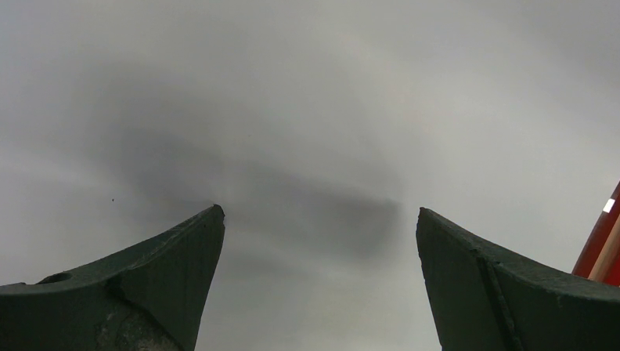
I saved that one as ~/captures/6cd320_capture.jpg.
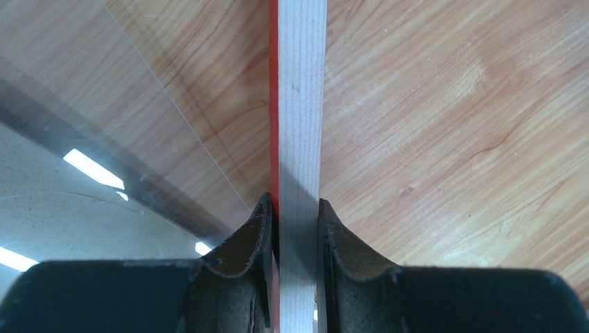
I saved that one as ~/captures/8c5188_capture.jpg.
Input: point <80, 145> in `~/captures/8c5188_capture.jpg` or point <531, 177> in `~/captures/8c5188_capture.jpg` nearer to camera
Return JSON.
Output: {"estimate": "point <80, 145> in `~/captures/8c5188_capture.jpg`"}
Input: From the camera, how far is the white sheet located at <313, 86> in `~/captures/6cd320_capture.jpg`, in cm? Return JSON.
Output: {"estimate_cm": 14.9}
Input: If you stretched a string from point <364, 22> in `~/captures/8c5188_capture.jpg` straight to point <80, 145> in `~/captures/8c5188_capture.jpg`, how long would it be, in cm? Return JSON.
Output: {"estimate_cm": 13.0}
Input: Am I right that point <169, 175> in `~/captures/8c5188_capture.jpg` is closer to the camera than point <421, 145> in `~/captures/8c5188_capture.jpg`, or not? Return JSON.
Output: {"estimate": true}
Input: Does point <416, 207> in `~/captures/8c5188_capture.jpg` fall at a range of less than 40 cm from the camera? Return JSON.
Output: {"estimate": true}
